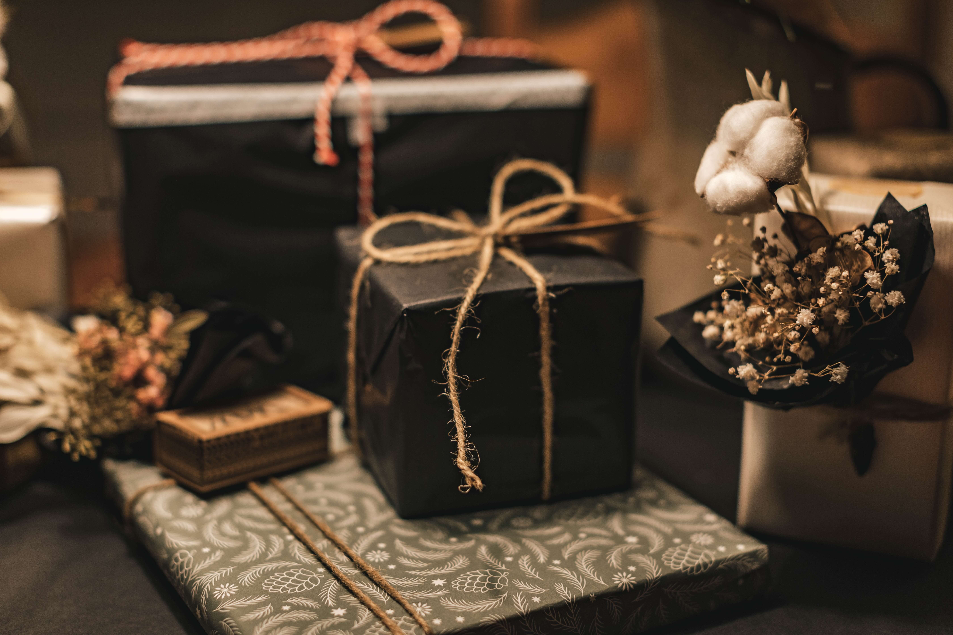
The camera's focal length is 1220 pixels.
Q1. Guess the length of the small carved wooden box @ [242, 439]. No need to be exact.
A1. About 8 cm.

Q2. Grasp planning: width of the large dark gift box @ [290, 204]? No need to be exact.
A2. About 24 cm.

Q3. Based on this photo, what's the distance between the small carved wooden box @ [242, 439] and the large dark gift box @ [290, 204]? No need to be exact.
A3. About 13 cm.

Q4. Give me the depth of the large dark gift box @ [290, 204]. No need to be exact.
A4. About 60 cm.

Q5. What's the distance to the small carved wooden box @ [242, 439] from the camera position? No need to be exact.
A5. About 52 cm.

